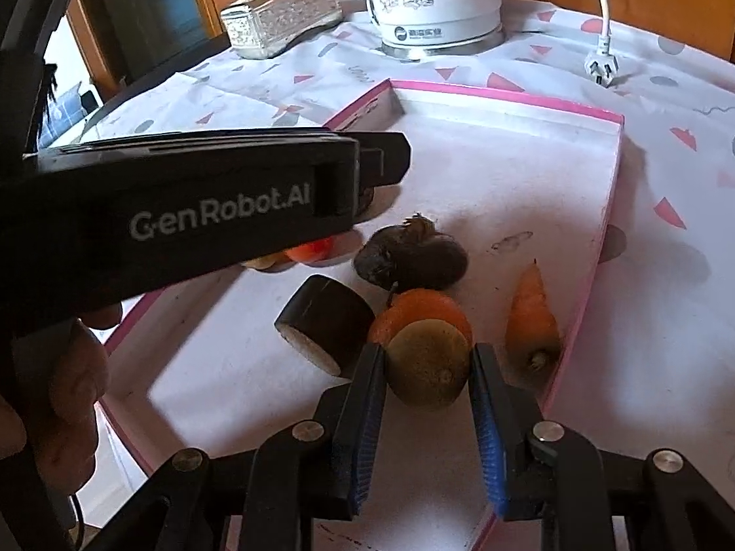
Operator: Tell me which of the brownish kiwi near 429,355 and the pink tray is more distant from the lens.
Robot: That would be the pink tray.
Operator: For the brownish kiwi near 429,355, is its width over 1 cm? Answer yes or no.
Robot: yes
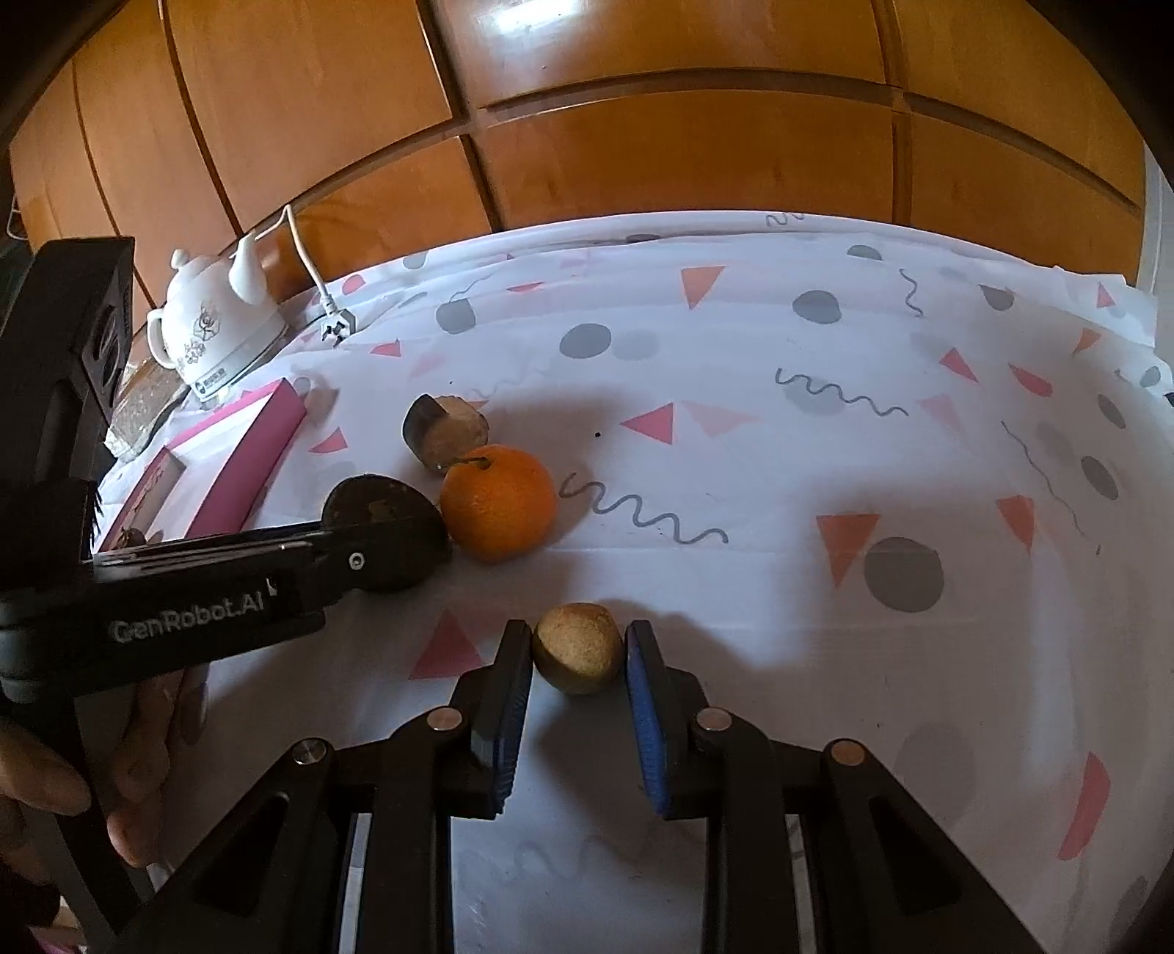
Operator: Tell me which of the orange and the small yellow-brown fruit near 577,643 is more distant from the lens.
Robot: That would be the orange.
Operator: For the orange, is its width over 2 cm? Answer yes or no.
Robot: yes
